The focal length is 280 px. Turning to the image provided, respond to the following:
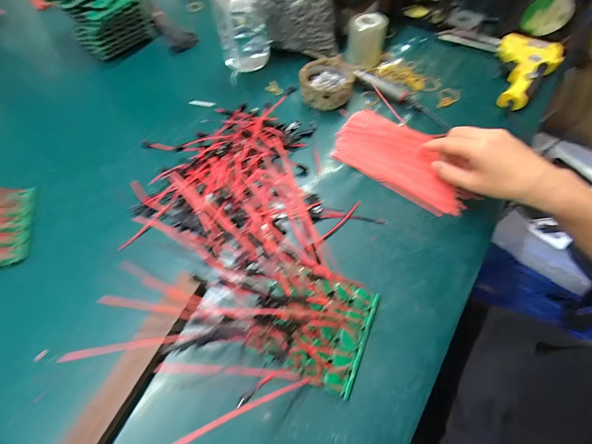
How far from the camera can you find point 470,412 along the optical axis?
0.365 m

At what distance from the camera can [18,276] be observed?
1.110 ft

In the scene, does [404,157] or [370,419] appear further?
[404,157]

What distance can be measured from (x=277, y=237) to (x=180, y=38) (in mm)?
482

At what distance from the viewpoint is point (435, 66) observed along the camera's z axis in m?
0.508

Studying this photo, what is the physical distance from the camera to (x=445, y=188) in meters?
0.370

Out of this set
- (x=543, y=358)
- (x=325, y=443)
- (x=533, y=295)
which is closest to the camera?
(x=325, y=443)

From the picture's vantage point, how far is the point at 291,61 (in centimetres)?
53.2

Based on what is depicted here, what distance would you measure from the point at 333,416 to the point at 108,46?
69.2cm

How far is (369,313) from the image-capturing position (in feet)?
0.990

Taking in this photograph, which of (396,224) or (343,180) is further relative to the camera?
(343,180)

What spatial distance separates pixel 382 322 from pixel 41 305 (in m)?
0.392

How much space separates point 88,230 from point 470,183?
0.476 m

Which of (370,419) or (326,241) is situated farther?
(326,241)

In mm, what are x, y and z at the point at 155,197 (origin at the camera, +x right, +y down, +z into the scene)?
(-188, -33, 375)

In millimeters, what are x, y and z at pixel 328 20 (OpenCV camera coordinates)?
(57, -353, 488)

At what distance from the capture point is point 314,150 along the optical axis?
424 millimetres

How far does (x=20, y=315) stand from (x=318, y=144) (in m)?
0.429

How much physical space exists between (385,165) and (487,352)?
301mm

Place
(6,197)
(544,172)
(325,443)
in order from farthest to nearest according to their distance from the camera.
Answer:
(6,197) → (544,172) → (325,443)

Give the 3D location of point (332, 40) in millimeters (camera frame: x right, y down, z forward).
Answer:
(66, -329, 505)

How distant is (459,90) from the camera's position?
47.2 cm

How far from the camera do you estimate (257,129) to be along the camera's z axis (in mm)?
407
